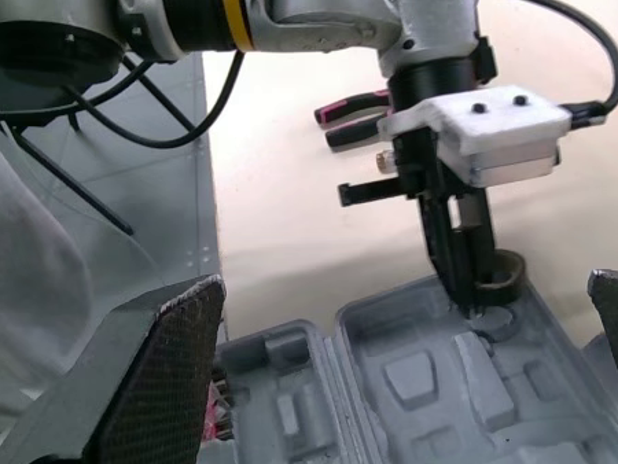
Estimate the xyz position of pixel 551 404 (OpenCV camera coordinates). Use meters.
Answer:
(0.126, 0.090, 0.266)

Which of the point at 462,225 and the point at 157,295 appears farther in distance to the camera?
the point at 462,225

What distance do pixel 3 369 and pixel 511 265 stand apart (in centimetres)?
80.8

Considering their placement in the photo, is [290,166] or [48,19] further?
[290,166]

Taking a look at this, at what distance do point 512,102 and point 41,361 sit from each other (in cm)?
92.5

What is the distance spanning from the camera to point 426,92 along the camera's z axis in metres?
0.271

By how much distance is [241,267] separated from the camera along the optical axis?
0.407m

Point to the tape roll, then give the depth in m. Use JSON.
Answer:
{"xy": [512, 275], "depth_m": 0.290}

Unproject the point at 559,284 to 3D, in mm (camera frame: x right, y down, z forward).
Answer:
(157, 33, 322)

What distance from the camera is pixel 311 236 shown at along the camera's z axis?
41.0cm

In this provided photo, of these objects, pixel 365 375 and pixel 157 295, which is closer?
pixel 157 295

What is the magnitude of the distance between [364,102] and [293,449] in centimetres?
32.1

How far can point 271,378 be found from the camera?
0.325 metres

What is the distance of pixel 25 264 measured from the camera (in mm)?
861

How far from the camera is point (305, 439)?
29.0 cm

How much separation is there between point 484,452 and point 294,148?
314 mm

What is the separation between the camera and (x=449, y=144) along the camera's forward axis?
0.230 meters

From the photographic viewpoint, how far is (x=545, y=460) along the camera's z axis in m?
0.241
